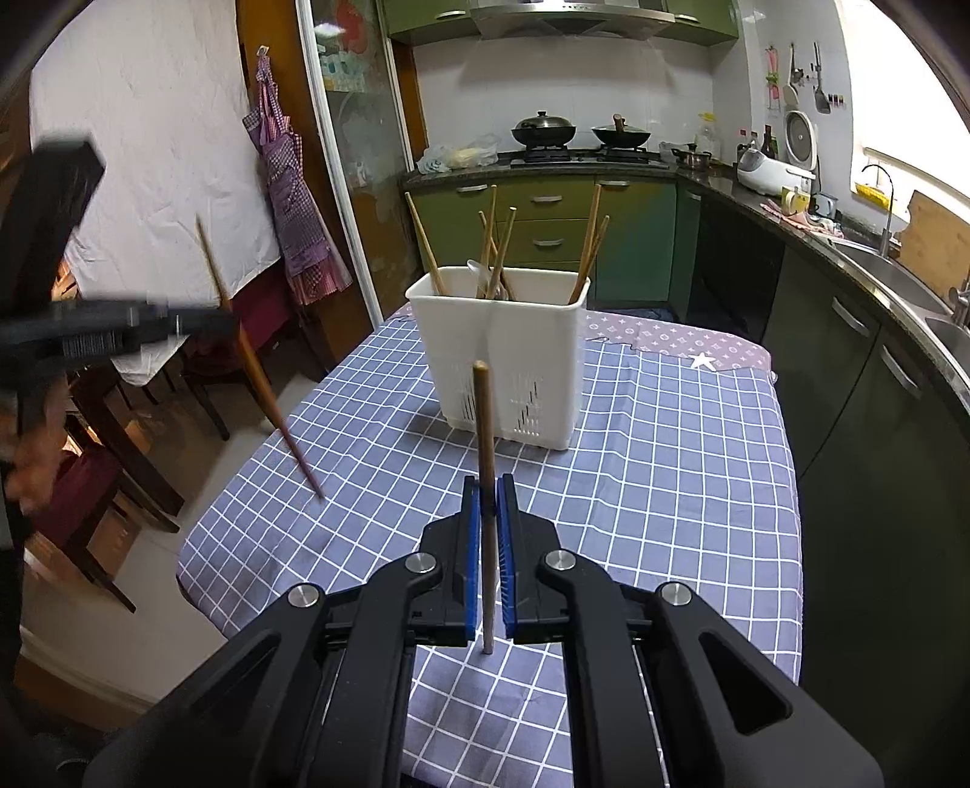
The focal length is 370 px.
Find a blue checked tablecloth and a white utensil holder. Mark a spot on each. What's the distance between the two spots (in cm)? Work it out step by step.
Blue checked tablecloth: pixel (667, 473), depth ~ 31.4 cm
White utensil holder: pixel (506, 351), depth ~ 29.4 cm
Gap in the image plane ~ 18.7 cm
Depth gap = 31.4 - 29.4 = 2.0 cm
Straight-line distance = sqrt(gap in the image plane**2 + depth gap**2) = sqrt(18.7**2 + 2.0**2) = 18.8 cm
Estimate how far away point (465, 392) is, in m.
0.349
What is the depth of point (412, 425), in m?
0.412
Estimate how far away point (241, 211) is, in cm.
94.9
